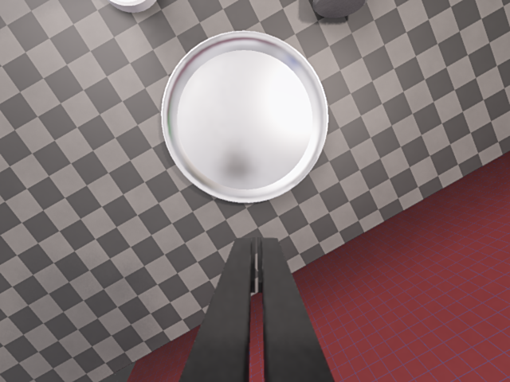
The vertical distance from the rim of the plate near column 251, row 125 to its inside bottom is 2 cm.
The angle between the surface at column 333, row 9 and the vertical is 0°.
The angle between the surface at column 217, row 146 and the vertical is 90°.
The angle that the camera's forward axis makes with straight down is 10°.
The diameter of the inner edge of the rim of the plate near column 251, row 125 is 25 cm.
